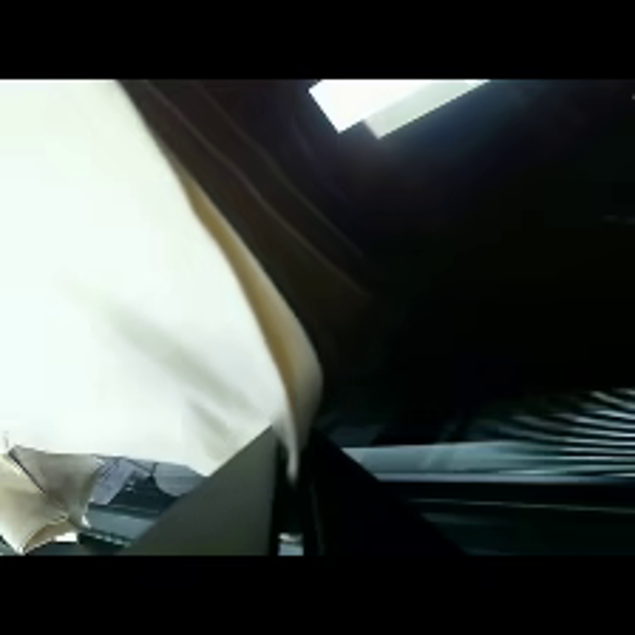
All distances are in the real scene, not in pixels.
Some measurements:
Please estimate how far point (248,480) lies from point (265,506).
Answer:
8 millimeters or so.
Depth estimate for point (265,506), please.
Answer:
Point (265,506) sits about 121 millimeters away.
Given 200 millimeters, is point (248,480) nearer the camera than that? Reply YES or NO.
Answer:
YES
